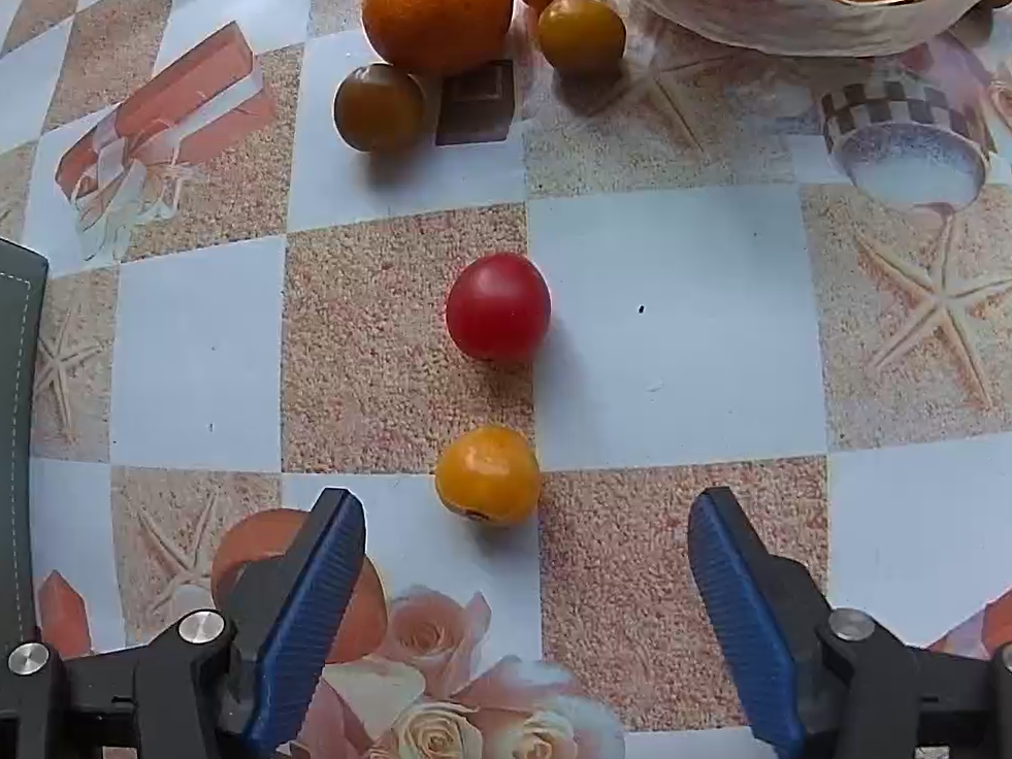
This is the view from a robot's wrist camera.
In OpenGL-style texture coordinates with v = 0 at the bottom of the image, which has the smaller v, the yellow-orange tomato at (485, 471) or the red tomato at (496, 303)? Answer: the yellow-orange tomato
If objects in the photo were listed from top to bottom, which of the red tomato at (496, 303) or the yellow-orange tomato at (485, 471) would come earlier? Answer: the red tomato
